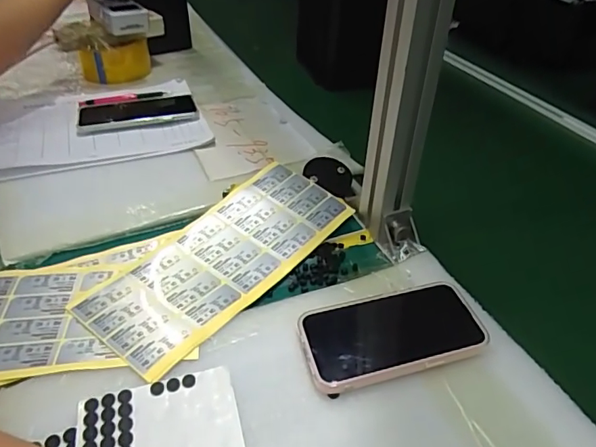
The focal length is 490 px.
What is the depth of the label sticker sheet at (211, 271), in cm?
48.3
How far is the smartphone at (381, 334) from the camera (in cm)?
41.0
